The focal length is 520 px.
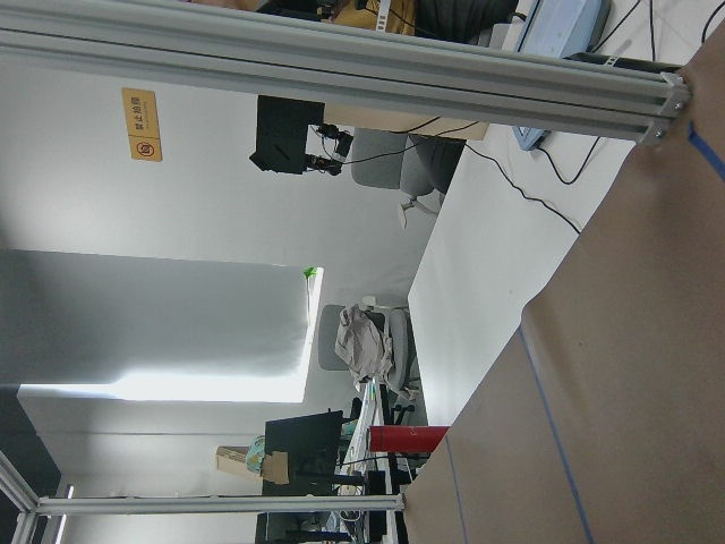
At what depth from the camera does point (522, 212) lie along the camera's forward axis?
1060mm

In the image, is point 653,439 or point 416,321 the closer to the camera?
point 653,439

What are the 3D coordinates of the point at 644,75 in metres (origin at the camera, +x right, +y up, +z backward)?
(0.270, 0.188, -0.503)

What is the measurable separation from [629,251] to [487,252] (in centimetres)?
62.8

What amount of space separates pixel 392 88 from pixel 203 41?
166 millimetres

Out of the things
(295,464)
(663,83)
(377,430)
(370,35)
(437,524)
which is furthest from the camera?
(295,464)

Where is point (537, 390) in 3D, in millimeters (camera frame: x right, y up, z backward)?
(255, -176, -768)

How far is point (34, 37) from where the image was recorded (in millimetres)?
418

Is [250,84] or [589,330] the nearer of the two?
[250,84]

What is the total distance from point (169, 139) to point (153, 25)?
2.459m

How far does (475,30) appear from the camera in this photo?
4.527ft

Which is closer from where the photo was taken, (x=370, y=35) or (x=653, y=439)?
(x=370, y=35)

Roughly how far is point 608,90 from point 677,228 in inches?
6.07

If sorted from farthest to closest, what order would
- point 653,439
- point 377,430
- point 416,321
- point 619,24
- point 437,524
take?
point 416,321, point 377,430, point 437,524, point 619,24, point 653,439

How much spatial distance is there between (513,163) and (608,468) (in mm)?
683

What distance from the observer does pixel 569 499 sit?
676 mm

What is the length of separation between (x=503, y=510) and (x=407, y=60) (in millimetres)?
720

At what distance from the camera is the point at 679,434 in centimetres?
50.6

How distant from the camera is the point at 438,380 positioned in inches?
59.20

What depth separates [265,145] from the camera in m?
1.254

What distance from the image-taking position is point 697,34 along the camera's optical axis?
2.113 feet

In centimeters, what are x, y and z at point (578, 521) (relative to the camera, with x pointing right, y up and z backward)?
(26.7, -31.4, -65.2)

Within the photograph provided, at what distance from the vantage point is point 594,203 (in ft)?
2.725
